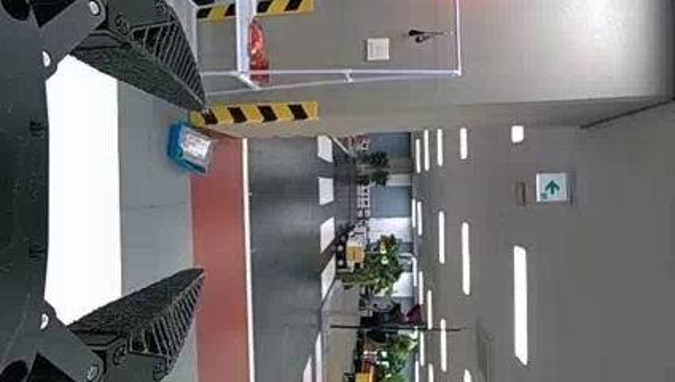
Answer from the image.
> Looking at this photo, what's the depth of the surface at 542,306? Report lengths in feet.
About 10.8 feet
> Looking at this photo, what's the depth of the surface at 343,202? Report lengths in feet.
About 34.6 feet
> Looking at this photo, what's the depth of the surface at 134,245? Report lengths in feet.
About 5.3 feet
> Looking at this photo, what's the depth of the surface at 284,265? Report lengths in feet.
About 13.6 feet
